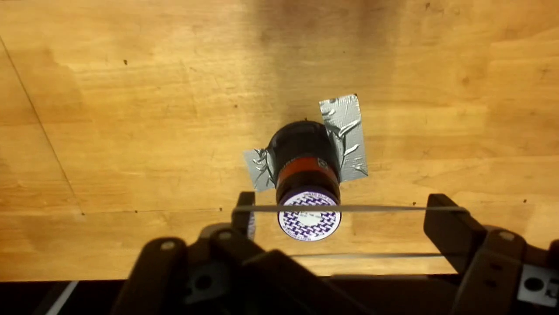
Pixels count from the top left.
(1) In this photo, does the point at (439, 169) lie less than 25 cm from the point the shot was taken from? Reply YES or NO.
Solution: NO.
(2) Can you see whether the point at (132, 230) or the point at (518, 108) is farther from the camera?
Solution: The point at (132, 230), it's more distant.
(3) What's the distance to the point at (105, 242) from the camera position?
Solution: About 54.4 cm.
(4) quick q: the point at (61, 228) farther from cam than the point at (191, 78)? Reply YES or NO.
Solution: YES.
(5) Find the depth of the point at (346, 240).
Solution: Looks like 52.2 cm.
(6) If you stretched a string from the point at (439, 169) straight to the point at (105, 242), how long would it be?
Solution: 54.3 cm or so.
